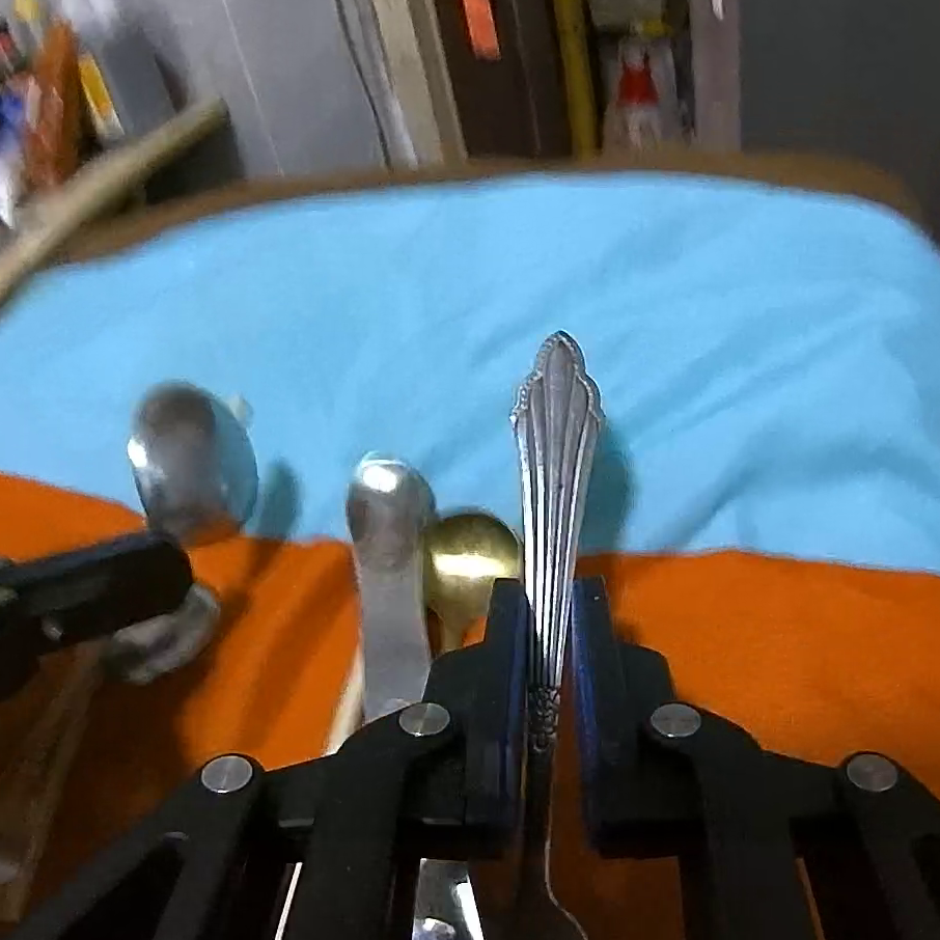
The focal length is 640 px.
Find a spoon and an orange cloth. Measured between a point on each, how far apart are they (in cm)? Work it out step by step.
Spoon: pixel (472, 549), depth ≈ 15.4 cm
Orange cloth: pixel (830, 661), depth ≈ 12.7 cm
Difference in the image plane ≈ 8.5 cm
Depth difference = 15.4 − 12.7 = 2.7 cm
Total distance = √(difference in the image plane² + depth difference²) = √(8.5² + 2.7²) = 8.9 cm
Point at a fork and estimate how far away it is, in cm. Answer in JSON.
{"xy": [558, 404], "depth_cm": 13.4}
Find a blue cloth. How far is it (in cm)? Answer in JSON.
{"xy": [783, 352], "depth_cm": 17.6}
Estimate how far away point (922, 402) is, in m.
0.162
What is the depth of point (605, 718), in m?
0.083
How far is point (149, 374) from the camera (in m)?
0.218
